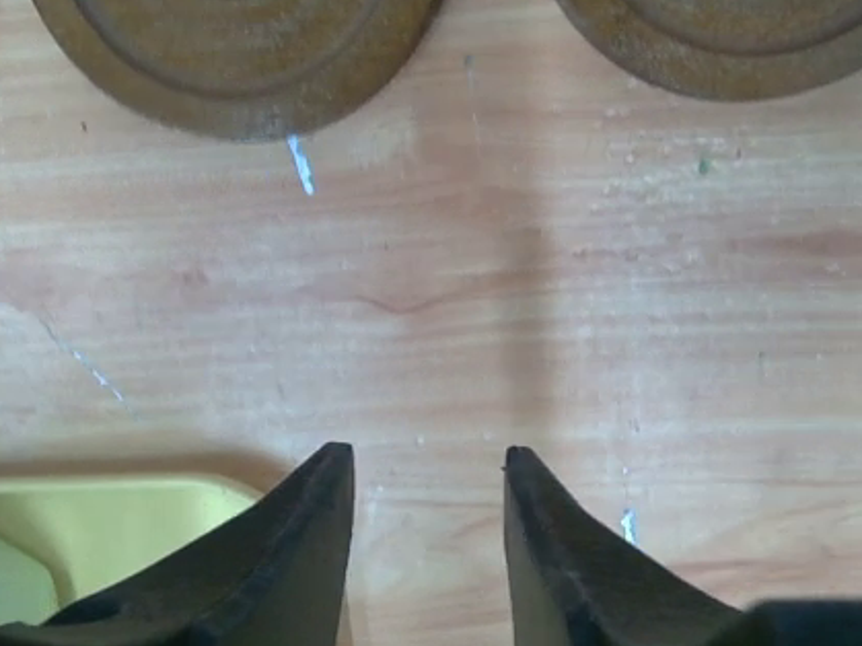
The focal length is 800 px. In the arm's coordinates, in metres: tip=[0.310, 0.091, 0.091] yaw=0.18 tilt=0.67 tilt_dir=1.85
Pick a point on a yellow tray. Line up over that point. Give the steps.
Yellow tray: pixel (93, 531)
Going straight down, the gripper lands at: (460, 377)
Offset right in the image ≈ -0.113 m
Offset up in the image ≈ -0.051 m
Image right, in the arm's axes = (cos(yaw), sin(yaw)) = (cos(0.18), sin(0.18)) = (0.984, 0.179)
Image up, in the arm's axes = (-sin(yaw), cos(yaw)) = (-0.179, 0.984)
Move = offset right × image right + offset up × image up = -0.113 × (0.984, 0.179) + (-0.051) × (-0.179, 0.984) = (-0.102, -0.070) m
Goal = tip + move = (0.310, 0.091) + (-0.102, -0.070) = (0.208, 0.021) m
Distance to move = √((-0.102)² + (-0.070)²) = 0.124 m
Lined up to begin with (within 0.02 m)? 0.124 ≥ 0.02, so no
